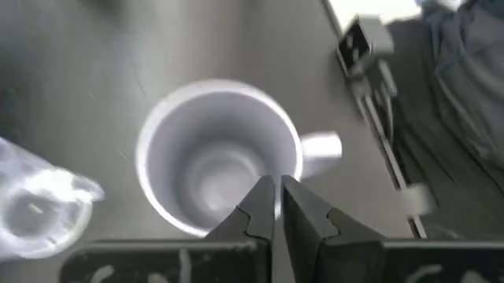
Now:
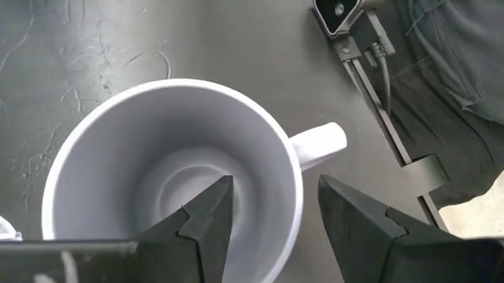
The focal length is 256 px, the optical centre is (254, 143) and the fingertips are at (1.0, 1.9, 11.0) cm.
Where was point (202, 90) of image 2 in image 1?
[240, 97]
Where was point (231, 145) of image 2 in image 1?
[254, 142]
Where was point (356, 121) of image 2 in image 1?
[362, 147]
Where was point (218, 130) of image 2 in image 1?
[246, 132]
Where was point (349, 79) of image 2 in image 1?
[359, 113]
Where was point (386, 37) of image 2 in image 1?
[391, 81]
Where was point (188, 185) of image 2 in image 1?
[215, 174]
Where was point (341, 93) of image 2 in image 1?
[352, 124]
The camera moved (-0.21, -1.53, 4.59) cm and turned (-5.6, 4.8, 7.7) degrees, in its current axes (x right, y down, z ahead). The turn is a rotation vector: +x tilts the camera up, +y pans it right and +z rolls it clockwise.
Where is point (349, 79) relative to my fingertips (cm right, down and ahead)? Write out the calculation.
Match in image 1: (359, 113)
Lens distortion: small
Corrected for the turn = (359, 113) rotated by (5.6, -4.8, -7.7) degrees = (330, 76)
Shift in x = 330 - 349 = -19 px
Pixels from centre = 330 - 254 = 76 px
Depth = (focal length · move right - pixels from centre · move ahead) / shift = (256 · (-0.21) - 76 · 4.59) / (-19) = (-53.76 - 348.84) / (-19) = -402.6 / (-19) = 21.2 cm
Right of the camera = (x - centre x) · depth / focal length = (349 - 254) · 21.2 / 256 = 7.9 cm
Down from the camera = (y - centre y) · depth / focal length = (79 - 143) · 21.2 / 256 = -5.3 cm
Offset = (right, down, depth) - fingertips = (7.9, -5.3, 21.2) - (1.0, 1.9, 11.0) = (6.9, -7.2, 10.2) cm
Would closing now pinch that exact spot? no
